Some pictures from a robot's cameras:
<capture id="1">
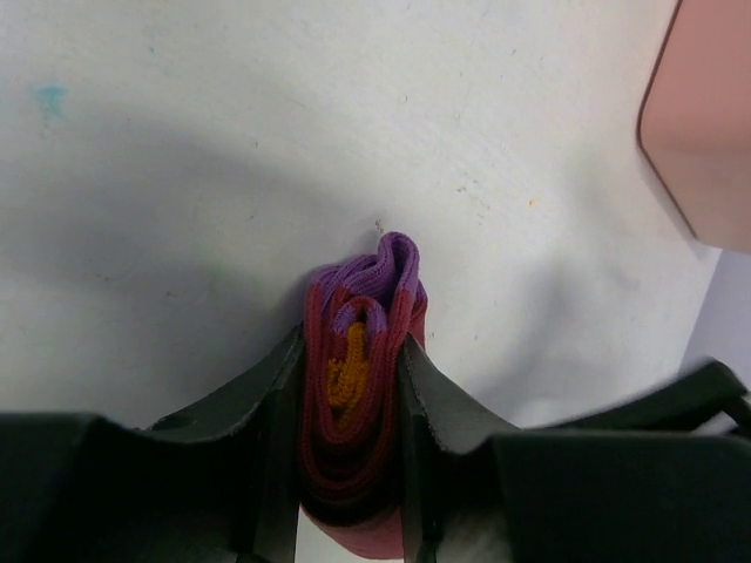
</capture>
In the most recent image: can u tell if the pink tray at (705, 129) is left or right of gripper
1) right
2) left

1) right

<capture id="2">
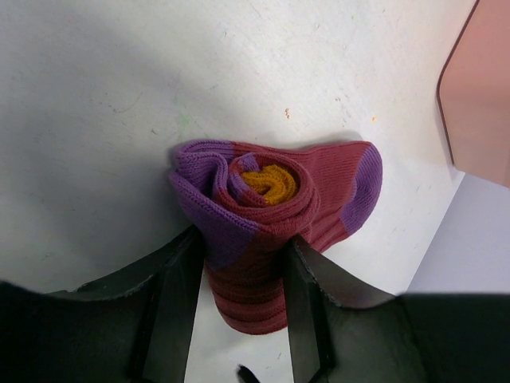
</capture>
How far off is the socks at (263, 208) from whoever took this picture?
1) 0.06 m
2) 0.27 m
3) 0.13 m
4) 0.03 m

3) 0.13 m

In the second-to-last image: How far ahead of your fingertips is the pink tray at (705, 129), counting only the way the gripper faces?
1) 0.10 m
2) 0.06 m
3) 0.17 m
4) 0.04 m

3) 0.17 m

